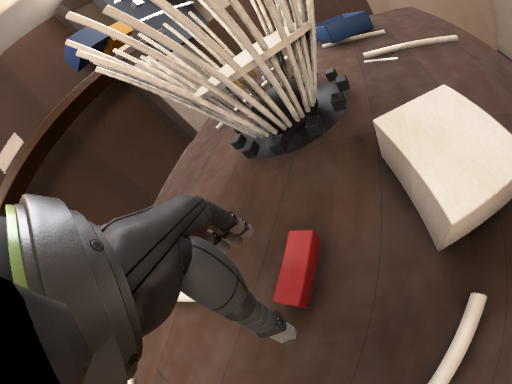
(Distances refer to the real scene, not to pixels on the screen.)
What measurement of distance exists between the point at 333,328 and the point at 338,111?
0.330 meters

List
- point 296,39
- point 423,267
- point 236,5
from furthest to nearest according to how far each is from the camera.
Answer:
point 296,39
point 236,5
point 423,267

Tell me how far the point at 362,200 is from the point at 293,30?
242 mm

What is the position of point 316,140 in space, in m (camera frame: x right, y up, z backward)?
(0.101, 0.086, -0.313)

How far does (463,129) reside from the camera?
0.336 ft

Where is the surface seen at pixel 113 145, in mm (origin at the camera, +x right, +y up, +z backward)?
(-902, 294, -1009)

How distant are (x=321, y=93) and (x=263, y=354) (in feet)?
1.544

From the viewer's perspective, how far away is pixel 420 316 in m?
0.102

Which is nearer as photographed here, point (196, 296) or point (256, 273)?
point (196, 296)

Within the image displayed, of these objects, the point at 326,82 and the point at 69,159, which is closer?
the point at 326,82

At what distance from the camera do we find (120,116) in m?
1.041

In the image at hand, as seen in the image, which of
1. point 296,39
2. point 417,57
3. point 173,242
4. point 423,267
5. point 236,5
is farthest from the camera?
point 417,57

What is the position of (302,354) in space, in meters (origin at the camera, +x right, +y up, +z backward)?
(0.045, -0.158, -0.144)

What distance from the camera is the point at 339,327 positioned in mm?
143

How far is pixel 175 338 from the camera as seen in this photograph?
24.1 centimetres

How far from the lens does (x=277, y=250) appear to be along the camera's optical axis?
9.42 inches

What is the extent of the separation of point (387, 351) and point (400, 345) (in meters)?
0.012

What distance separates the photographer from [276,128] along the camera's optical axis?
0.379 metres

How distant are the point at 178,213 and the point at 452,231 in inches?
7.11

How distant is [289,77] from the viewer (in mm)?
390

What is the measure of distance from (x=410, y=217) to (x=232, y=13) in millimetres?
1997

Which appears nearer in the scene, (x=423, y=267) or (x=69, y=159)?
(x=423, y=267)

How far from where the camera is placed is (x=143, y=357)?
24.8 cm
